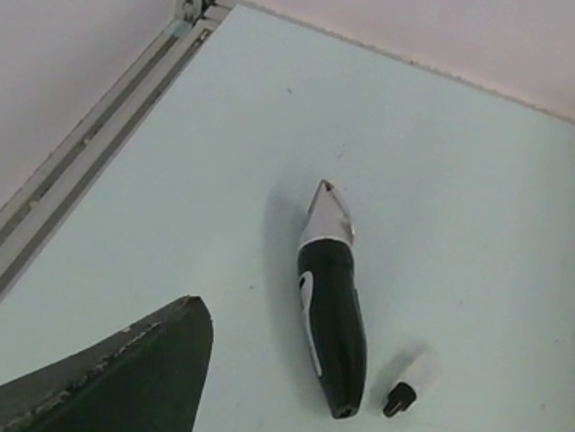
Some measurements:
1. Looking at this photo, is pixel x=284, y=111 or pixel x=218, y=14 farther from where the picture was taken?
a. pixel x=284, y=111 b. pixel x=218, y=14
b
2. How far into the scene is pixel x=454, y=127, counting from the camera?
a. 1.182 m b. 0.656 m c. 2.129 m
b
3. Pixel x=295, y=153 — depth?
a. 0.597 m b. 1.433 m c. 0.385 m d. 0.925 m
a
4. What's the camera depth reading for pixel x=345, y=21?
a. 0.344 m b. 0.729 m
b
